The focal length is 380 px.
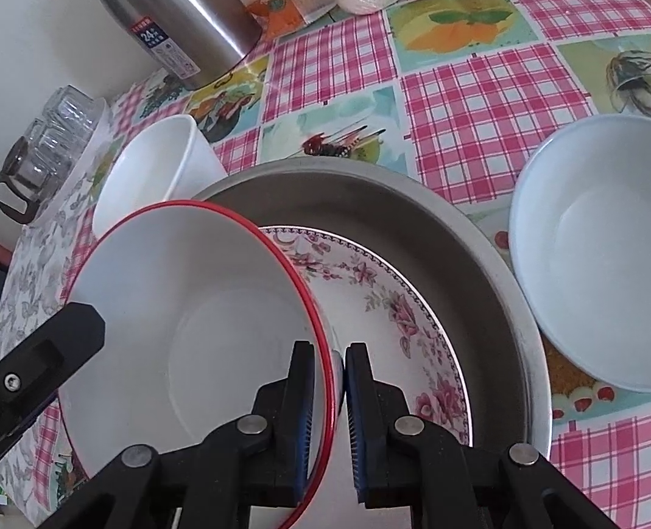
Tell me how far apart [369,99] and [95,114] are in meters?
0.518

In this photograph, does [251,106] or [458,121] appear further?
[251,106]

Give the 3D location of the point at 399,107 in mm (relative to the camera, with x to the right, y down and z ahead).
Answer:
(52, -111, 244)

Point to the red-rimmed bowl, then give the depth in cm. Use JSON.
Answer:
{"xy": [195, 312], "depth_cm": 15.4}

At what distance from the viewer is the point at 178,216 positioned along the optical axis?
0.123 meters

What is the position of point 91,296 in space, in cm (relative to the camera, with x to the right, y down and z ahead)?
(-9.0, 1.3, 12.3)

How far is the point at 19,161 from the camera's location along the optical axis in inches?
18.14

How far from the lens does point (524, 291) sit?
0.113 metres

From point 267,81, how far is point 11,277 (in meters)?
0.597

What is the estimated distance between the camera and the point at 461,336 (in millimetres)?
121

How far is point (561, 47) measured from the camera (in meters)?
0.198

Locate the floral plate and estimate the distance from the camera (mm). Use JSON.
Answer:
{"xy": [396, 330], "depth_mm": 144}

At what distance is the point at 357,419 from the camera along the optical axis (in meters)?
0.083

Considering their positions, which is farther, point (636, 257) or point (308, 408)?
point (636, 257)

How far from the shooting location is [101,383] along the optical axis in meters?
0.129

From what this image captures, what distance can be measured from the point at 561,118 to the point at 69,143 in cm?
64.4

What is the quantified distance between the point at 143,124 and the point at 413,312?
0.456 m

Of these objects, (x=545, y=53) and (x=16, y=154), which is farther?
(x=16, y=154)

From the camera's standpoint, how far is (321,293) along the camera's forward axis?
17.0 cm
